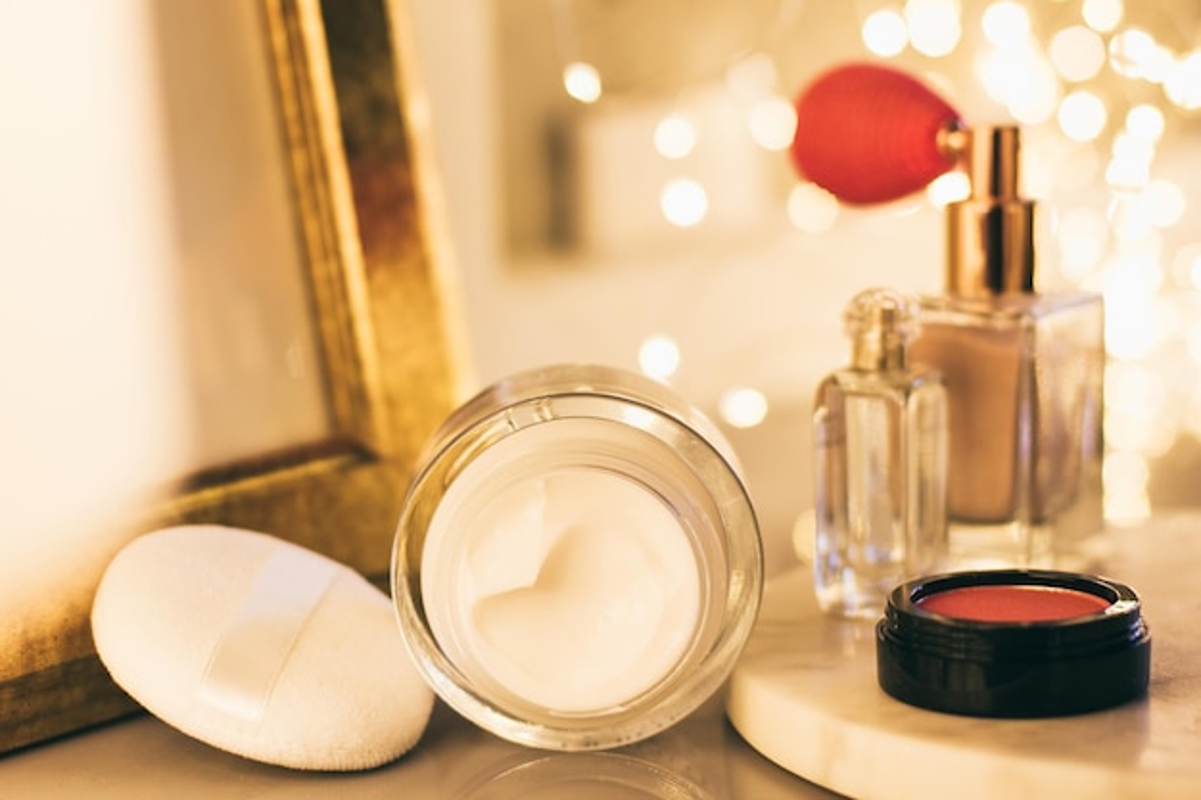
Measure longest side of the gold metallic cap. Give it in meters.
0.036
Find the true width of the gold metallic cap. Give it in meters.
0.018
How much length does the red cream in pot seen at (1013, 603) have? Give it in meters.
0.035
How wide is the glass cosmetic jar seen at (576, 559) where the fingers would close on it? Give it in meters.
0.066
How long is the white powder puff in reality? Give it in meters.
0.064
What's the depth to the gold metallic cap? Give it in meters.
0.520
